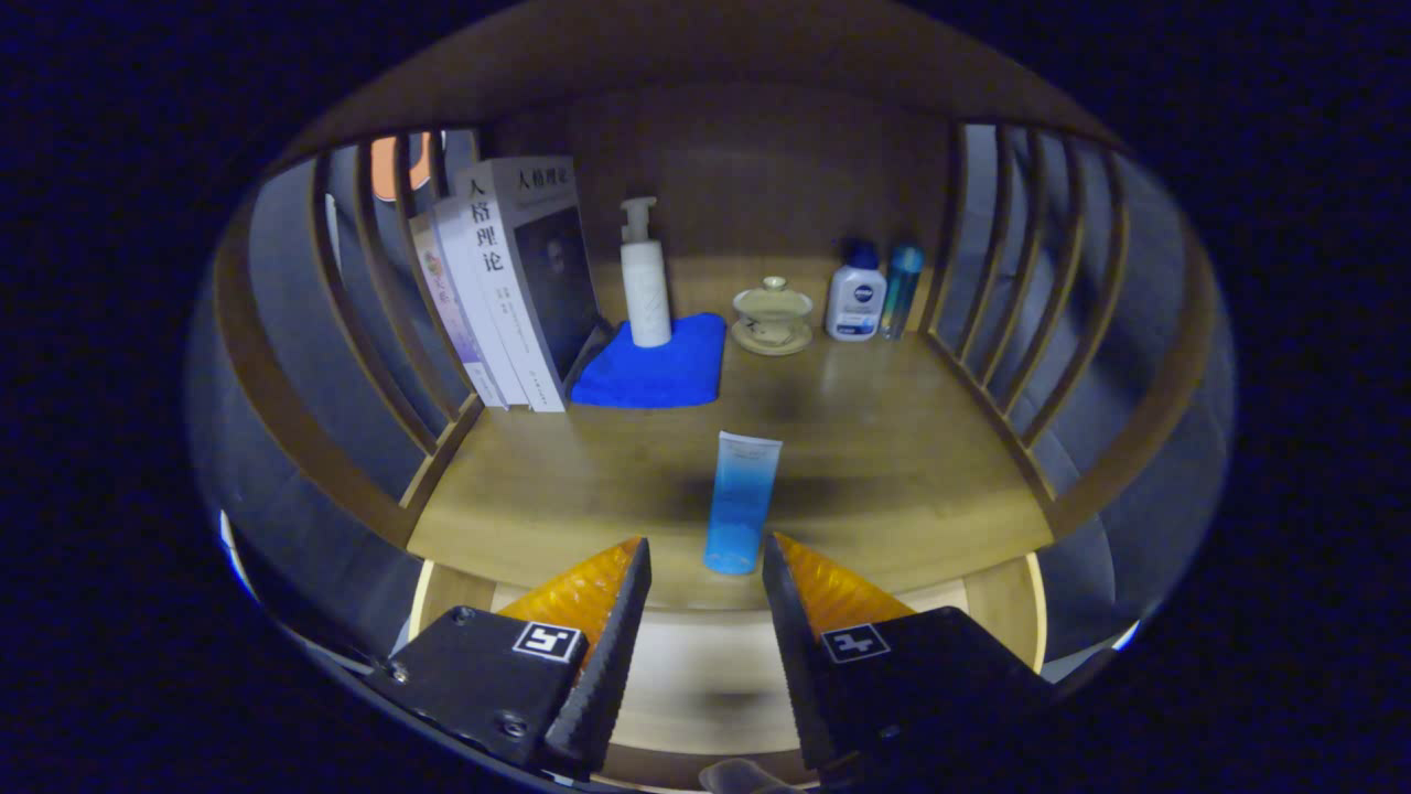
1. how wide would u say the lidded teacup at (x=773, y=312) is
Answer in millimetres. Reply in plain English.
The width of the lidded teacup at (x=773, y=312) is 73 mm.
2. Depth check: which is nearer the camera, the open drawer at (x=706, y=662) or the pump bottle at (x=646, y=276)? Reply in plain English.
Looking at the open drawer at (x=706, y=662) and the pump bottle at (x=646, y=276), what sits nearer the lens is the open drawer.
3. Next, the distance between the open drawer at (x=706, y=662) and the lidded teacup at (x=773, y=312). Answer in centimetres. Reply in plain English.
Straight-line distance, the open drawer at (x=706, y=662) to the lidded teacup at (x=773, y=312): 34 cm.
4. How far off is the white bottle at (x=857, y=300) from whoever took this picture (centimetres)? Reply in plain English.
The white bottle at (x=857, y=300) is at a depth of 35 cm.
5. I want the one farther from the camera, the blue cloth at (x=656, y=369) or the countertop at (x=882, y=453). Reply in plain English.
Of the blue cloth at (x=656, y=369) and the countertop at (x=882, y=453), the more remote from the camera is the blue cloth.
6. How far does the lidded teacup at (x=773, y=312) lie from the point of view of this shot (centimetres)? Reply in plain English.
The distance from the camera to the lidded teacup at (x=773, y=312) is 33 cm.
